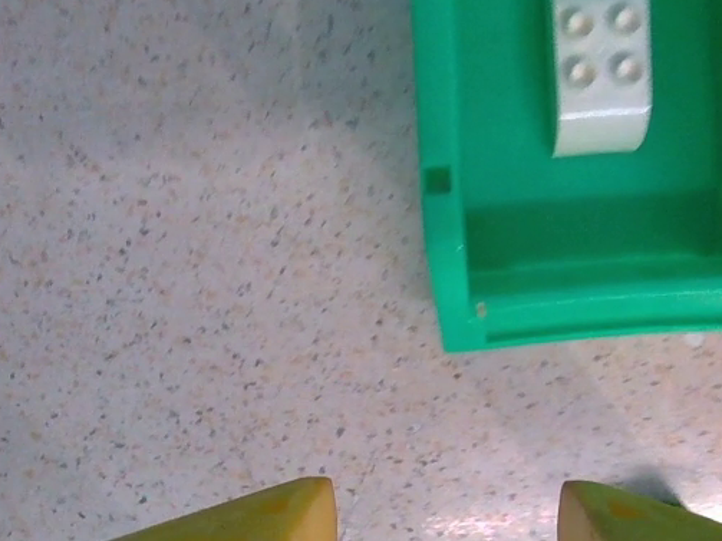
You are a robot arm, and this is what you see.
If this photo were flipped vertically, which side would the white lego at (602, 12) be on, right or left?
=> right
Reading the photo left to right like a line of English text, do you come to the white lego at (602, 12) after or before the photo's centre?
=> after
